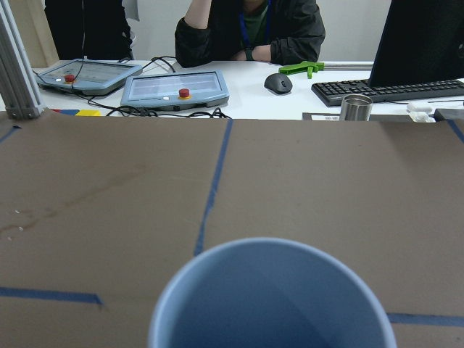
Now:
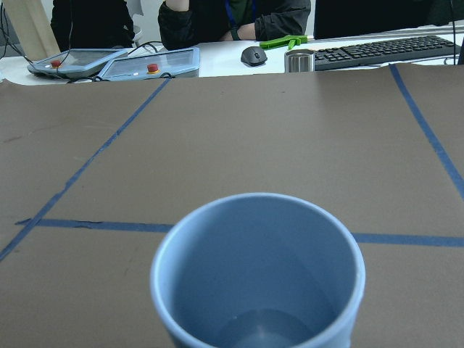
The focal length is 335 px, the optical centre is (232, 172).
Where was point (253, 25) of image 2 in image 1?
[268, 47]
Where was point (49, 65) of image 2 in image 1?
[61, 79]
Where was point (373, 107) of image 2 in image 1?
[455, 170]
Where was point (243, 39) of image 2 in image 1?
[257, 60]
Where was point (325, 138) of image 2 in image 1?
[430, 207]
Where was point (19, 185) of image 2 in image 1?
[142, 256]
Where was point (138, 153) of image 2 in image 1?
[251, 216]
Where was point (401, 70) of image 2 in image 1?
[461, 128]
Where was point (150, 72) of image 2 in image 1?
[181, 97]
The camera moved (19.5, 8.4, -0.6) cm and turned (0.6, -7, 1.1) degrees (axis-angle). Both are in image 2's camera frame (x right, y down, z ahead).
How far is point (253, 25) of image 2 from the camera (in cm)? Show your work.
In image 1: (268, 47)
Lens distortion: small
Corrected for the turn = (268, 47) rotated by (-0.6, 7, -1.1) degrees = (307, 47)
Parallax in x = 307 - 253 = 54 px
Pixels from centre = 307 - 232 = 75 px
Depth = (focal length * move right - pixels from centre * move ahead) / parallax = (335 * 19.5 - 75 * (-0.6)) / 54 = (6532.5 - (-45)) / 54 = 6577.5 / 54 = 121.8 cm
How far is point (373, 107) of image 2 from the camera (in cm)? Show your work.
In image 1: (455, 170)
Lens distortion: small
Corrected for the turn = (455, 170) rotated by (-0.6, 7, -1.1) degrees = (520, 168)
Parallax in x = 520 - 373 = 147 px
Pixels from centre = 520 - 232 = 288 px
Depth = (focal length * move right - pixels from centre * move ahead) / parallax = (335 * 19.5 - 288 * (-0.6)) / 147 = (6532.5 - (-172.8)) / 147 = 6705.3 / 147 = 45.6 cm
